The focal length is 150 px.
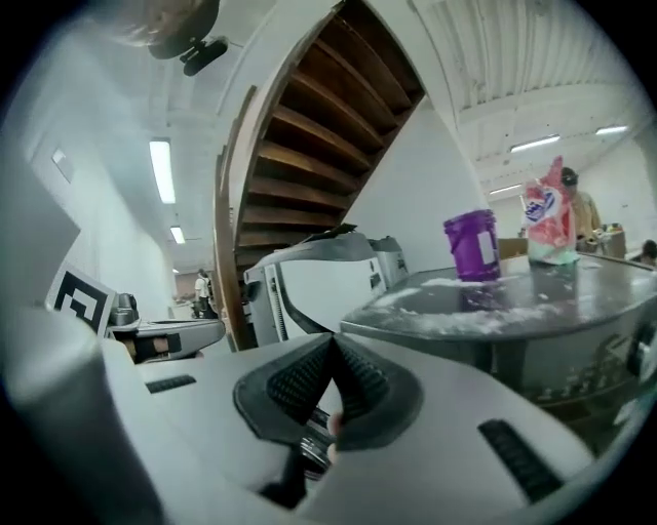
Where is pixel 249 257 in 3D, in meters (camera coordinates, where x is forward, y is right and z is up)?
(1.503, -0.910, 0.021)

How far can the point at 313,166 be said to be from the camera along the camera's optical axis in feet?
3.829

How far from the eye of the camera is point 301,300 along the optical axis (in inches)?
21.03

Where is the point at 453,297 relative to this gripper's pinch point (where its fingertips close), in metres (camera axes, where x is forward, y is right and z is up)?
(0.140, 0.228, -0.019)

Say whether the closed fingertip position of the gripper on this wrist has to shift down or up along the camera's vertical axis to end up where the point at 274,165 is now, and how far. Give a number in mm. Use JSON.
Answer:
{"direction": "up", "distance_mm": 744}

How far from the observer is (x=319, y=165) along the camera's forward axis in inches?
48.20

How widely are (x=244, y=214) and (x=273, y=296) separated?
0.893 metres

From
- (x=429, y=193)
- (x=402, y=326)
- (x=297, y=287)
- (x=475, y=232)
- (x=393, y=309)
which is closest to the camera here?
(x=402, y=326)

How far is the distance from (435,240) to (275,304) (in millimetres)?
1377

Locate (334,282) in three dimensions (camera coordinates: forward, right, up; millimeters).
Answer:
(510, -7, -76)

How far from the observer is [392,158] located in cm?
136.6

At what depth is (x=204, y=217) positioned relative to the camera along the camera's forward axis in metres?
2.529

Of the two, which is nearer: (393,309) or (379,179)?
(393,309)

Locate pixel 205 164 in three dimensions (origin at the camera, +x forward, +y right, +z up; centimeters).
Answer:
(144.7, -168.2, 123.3)

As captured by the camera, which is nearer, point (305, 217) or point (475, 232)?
point (475, 232)

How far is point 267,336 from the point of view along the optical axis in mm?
649

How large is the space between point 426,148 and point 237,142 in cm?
167.7

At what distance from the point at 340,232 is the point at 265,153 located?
783 mm

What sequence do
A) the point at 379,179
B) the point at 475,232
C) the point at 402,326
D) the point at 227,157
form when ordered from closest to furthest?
the point at 402,326 → the point at 475,232 → the point at 227,157 → the point at 379,179

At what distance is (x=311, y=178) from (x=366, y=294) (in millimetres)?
1167

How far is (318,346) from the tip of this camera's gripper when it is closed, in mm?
18

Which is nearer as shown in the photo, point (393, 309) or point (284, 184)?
point (393, 309)

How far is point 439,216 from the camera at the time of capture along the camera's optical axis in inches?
47.52

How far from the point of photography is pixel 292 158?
1.017 metres

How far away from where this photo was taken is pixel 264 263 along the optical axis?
0.643 m

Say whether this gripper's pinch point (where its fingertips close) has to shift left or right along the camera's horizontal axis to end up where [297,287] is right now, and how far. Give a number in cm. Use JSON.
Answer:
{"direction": "left", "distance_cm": 13.4}

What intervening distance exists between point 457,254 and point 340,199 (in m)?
1.513
